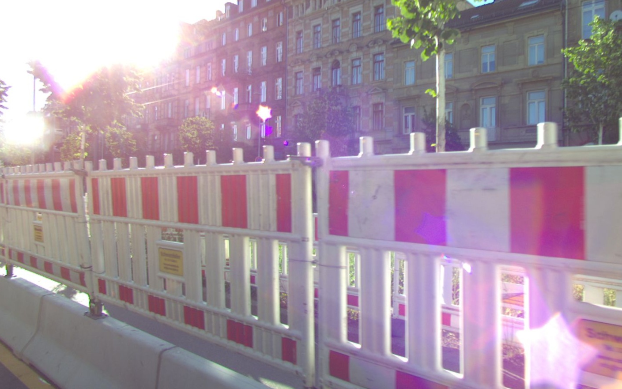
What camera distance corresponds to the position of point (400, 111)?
3310cm

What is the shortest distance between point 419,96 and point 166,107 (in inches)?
1447

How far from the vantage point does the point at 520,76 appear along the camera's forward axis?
2692 centimetres

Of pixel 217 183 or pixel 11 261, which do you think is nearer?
pixel 11 261

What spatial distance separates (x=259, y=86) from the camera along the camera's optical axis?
1765 inches

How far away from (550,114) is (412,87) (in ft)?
32.4

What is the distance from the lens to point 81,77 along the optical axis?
1125 cm

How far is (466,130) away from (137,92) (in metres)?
23.3

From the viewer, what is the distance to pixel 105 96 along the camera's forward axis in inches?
439

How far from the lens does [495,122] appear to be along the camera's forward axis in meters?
28.0

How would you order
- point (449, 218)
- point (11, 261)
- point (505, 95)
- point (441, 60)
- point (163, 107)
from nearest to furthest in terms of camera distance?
1. point (441, 60)
2. point (11, 261)
3. point (449, 218)
4. point (505, 95)
5. point (163, 107)

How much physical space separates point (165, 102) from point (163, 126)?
3492 millimetres

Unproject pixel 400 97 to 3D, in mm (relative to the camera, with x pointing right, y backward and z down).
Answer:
(6837, -33010, -7193)

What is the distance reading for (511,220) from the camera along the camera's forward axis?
12388mm

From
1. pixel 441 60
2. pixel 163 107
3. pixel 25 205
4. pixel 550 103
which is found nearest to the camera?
pixel 25 205

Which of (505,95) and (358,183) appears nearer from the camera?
(505,95)

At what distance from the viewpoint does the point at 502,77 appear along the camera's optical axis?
2770 cm

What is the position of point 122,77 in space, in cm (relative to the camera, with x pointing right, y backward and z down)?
(-479, -1133, -291)

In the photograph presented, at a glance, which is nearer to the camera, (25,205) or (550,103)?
(25,205)

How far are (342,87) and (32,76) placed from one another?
2820 cm

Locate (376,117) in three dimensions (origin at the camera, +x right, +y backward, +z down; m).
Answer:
(5.37, -35.38, -6.11)

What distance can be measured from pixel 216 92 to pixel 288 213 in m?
35.4

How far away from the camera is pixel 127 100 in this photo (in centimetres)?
1277
